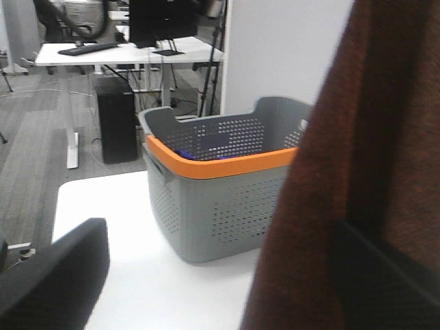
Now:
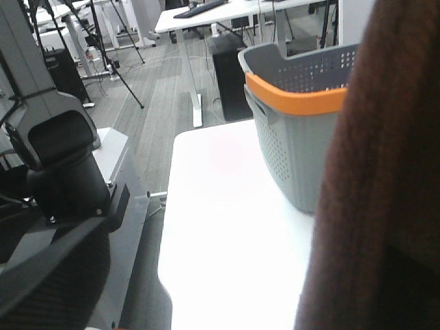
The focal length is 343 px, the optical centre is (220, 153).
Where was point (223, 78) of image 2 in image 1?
[105, 118]
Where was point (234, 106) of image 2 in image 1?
[116, 148]
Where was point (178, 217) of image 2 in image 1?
hidden
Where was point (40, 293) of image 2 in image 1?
on the gripper
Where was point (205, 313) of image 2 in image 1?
out of view
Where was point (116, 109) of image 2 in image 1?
out of view
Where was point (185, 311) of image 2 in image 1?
out of view
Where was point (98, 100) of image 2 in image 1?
out of view
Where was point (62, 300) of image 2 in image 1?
on the gripper
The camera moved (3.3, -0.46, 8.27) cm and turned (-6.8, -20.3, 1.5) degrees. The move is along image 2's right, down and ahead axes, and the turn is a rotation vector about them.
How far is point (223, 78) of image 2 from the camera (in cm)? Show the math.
Match in image 1: (105, 118)
Lens distortion: small
Without the rotation = (105, 118) rotated by (6.8, 20.3, -1.5) degrees = (228, 80)
Shift in x = 228 − 223 = 5 px, too small to triangulate
Depth by eye ≈ 183.5 cm
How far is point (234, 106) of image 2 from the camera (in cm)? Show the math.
Match in image 1: (116, 148)
Lens distortion: small
Without the rotation = (116, 148) rotated by (6.8, 20.3, -1.5) degrees = (240, 109)
Shift in x = 240 − 234 = 6 px, too small to triangulate
Depth by eye ≈ 191.6 cm
